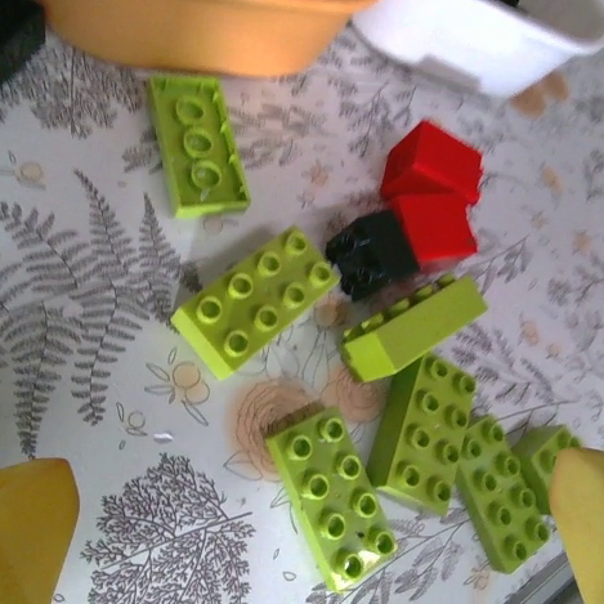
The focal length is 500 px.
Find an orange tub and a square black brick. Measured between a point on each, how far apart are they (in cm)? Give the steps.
Orange tub: pixel (231, 30), depth ≈ 20.3 cm
Square black brick: pixel (371, 253), depth ≈ 21.5 cm
Gap across the image ≈ 10.7 cm
Depth gap = 21.5 - 20.3 = 1.2 cm
Distance = √(gap across the image² + depth gap²) = √(10.7² + 1.2²) = 10.8 cm
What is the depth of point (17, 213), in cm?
18.8
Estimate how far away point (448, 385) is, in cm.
22.5
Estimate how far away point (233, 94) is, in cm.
24.5
